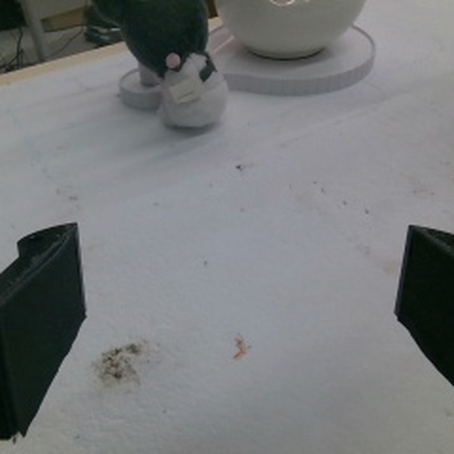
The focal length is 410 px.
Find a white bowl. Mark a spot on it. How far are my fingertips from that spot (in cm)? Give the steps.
Where the fingertips would meet: pixel (235, 254), depth ≈ 11.4 cm
White bowl: pixel (284, 29), depth ≈ 33.6 cm
Forward = object depth - fingertip depth = 33.6 - 11.4 = 22.2 cm
Right of the fingertips ≈ 5.9 cm
Down from the fingertips ≈ -17.0 cm
Straight-line distance = √(forward² + right² + down²) = √(22.2² + 5.9² + (-17.0)²) = 28.6 cm
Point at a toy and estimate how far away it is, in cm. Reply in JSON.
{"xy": [163, 23], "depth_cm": 27.4}
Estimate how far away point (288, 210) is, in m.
0.254
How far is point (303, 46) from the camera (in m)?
0.353
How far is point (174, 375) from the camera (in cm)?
18.2
